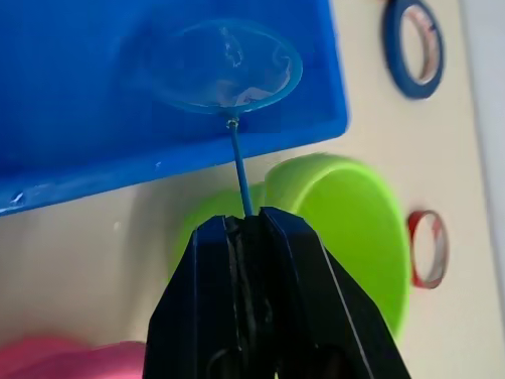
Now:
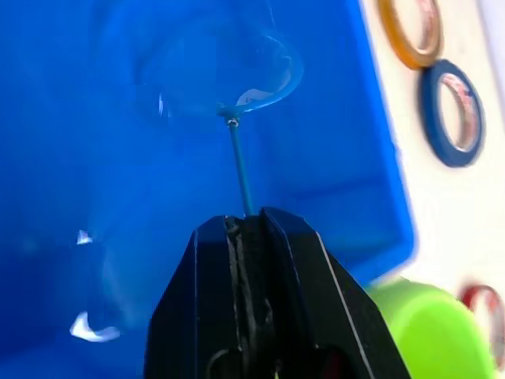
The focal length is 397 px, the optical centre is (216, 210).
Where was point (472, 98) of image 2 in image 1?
[434, 33]
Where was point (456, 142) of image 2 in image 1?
[416, 75]
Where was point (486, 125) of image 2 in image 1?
[446, 62]
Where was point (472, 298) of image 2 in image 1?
[416, 219]
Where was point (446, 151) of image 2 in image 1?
[404, 81]
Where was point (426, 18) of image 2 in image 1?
out of view
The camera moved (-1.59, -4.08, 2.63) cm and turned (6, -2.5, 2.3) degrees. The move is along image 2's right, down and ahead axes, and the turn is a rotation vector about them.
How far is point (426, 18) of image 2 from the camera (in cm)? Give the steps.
Match in image 1: out of view, so can't triangulate
Depth by eye ≈ 38.9 cm
